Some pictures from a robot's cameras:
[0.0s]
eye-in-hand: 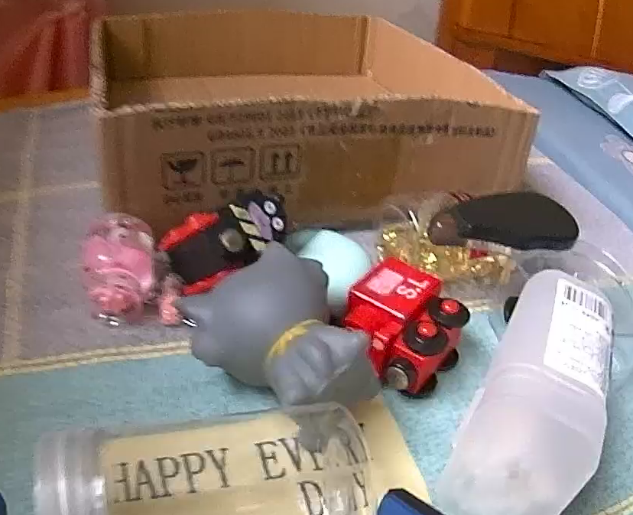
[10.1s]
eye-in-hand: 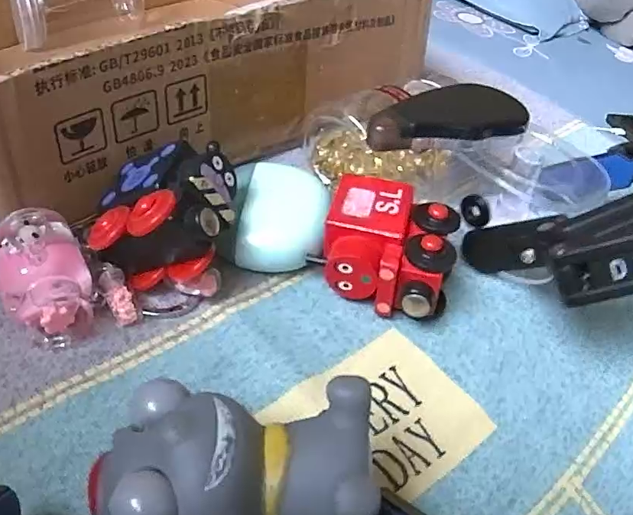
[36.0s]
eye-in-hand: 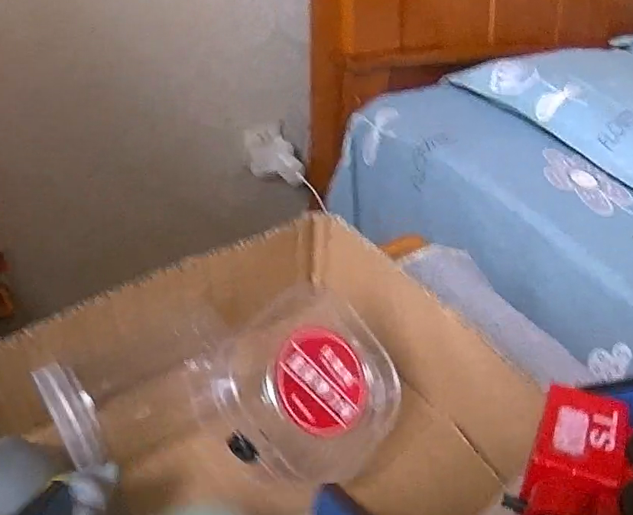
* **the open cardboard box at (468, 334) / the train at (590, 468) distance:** 106 millimetres
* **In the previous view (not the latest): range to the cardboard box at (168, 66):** 209 millimetres
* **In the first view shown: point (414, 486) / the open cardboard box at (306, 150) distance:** 163 millimetres
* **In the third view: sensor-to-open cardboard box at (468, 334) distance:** 240 millimetres
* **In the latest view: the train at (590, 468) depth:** 138 millimetres
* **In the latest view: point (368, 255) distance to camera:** 285 millimetres
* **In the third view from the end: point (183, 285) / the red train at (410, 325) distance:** 99 millimetres
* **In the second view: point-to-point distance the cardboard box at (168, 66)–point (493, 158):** 141 millimetres
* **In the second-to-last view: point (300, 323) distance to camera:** 198 millimetres
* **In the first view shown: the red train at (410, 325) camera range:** 222 millimetres
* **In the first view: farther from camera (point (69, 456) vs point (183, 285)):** point (183, 285)
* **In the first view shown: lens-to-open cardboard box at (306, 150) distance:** 277 millimetres
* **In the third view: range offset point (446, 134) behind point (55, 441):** 583 millimetres
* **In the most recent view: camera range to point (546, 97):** 851 millimetres
